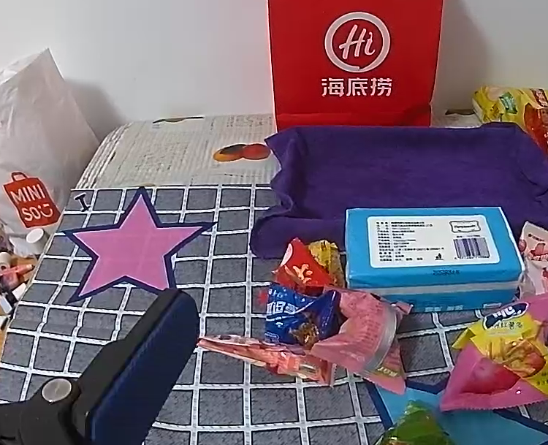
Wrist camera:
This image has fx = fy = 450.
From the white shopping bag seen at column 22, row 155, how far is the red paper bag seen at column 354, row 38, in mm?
Estimated: 518 mm.
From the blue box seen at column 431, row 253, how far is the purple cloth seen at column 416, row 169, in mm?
Estimated: 220 mm.
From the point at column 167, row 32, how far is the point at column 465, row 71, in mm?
Estimated: 494 mm.
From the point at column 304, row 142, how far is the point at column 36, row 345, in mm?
Estimated: 413 mm.
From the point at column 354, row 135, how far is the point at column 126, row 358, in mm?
Estimated: 545 mm.
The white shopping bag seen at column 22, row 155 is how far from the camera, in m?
It's about 0.608 m away.
